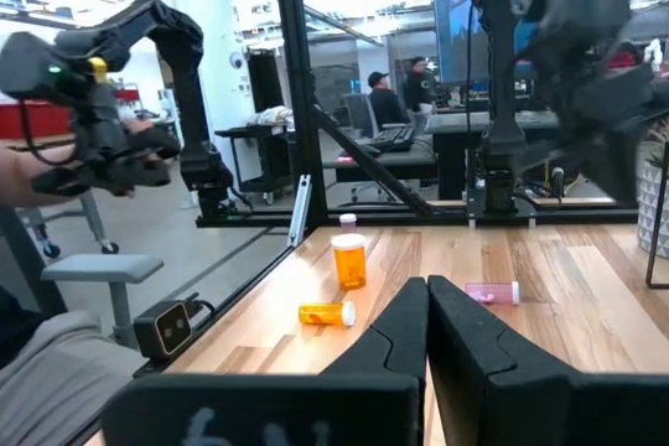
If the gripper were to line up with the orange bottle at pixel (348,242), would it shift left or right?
Pretty sure it's left.
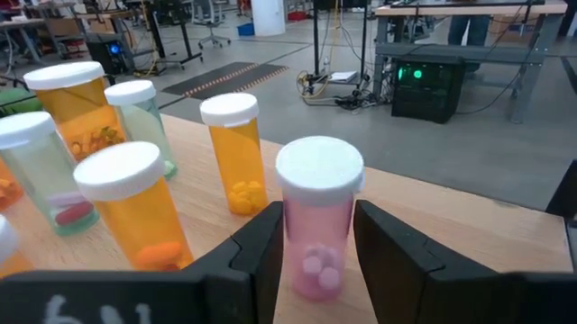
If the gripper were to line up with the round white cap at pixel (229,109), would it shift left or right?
Pretty sure it's left.
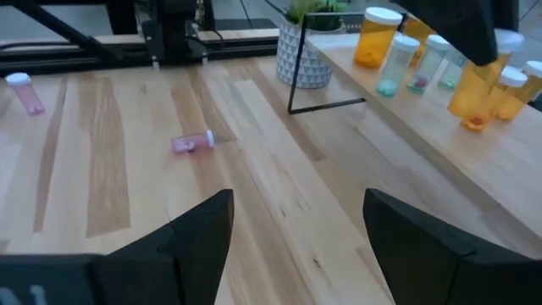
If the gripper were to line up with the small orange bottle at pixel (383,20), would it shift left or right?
Pretty sure it's right.
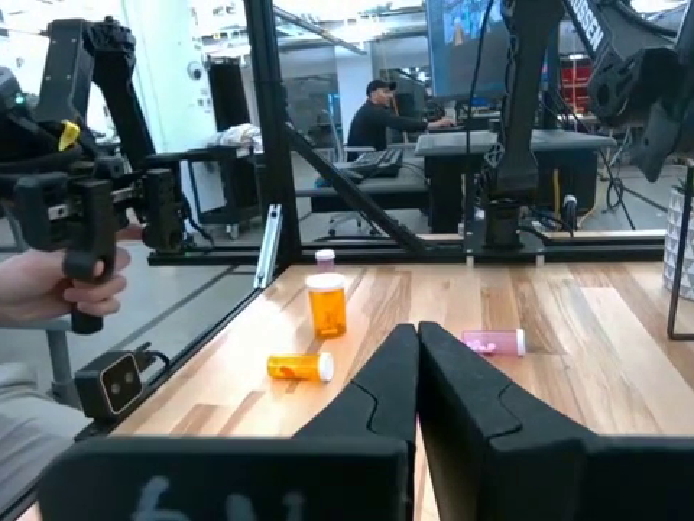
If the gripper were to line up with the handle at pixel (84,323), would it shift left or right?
Pretty sure it's left.
